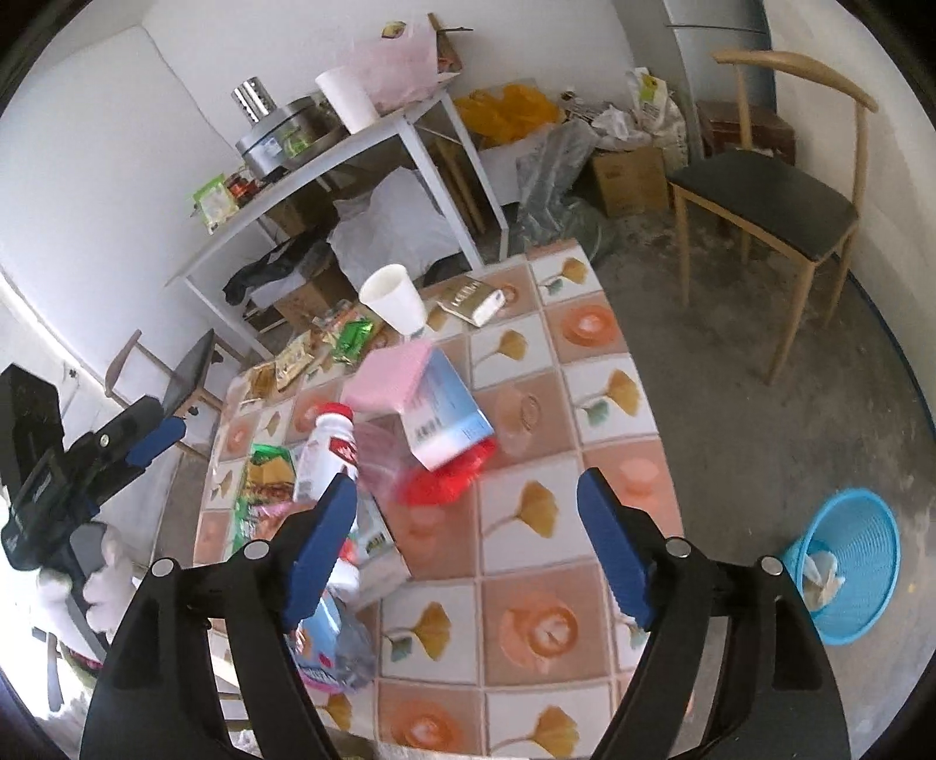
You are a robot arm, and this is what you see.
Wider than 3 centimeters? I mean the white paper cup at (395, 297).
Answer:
Yes.
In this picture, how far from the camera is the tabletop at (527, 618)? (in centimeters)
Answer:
23
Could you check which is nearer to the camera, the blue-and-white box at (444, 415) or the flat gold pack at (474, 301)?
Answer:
blue-and-white box
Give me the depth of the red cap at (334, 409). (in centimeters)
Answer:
37
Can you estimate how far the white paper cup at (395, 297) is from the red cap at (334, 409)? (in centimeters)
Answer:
17
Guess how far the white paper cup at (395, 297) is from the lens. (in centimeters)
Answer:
44
